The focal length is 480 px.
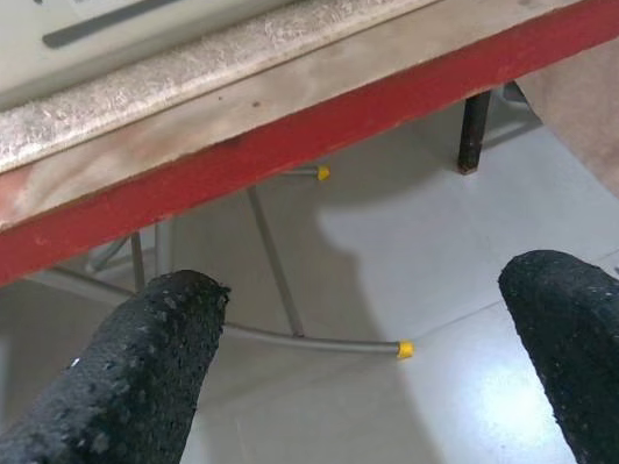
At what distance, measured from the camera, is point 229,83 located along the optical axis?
0.13 meters

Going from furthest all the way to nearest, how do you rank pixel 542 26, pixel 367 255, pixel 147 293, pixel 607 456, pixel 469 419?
pixel 367 255, pixel 469 419, pixel 542 26, pixel 147 293, pixel 607 456

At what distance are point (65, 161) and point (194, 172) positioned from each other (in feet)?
0.12

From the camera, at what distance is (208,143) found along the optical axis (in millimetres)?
119

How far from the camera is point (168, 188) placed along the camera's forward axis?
0.12 metres

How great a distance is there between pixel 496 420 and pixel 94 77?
0.80 meters

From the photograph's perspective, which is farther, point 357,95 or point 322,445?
point 322,445

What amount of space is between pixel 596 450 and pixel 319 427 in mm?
801

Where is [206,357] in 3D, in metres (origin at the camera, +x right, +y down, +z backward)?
(-0.020, 0.025, -0.094)

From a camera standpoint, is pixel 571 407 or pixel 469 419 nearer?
pixel 571 407

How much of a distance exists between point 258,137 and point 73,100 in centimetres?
5.7

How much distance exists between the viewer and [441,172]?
41.96 inches

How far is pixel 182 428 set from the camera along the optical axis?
0.259ft

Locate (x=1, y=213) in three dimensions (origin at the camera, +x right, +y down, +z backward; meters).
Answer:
(-0.077, -0.005, -0.123)

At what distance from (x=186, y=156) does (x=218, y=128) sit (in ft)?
0.04

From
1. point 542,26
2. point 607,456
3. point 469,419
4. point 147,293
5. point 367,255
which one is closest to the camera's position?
point 607,456

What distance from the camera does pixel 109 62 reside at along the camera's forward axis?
0.14 meters

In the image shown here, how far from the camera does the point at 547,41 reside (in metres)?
0.12

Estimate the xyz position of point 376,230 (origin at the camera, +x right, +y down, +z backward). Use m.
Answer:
(0.143, -0.002, -1.008)

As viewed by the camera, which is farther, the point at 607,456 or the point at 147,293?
the point at 147,293

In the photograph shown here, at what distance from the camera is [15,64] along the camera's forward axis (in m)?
0.13

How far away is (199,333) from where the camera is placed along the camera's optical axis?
0.288ft

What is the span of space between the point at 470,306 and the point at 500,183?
30.6cm
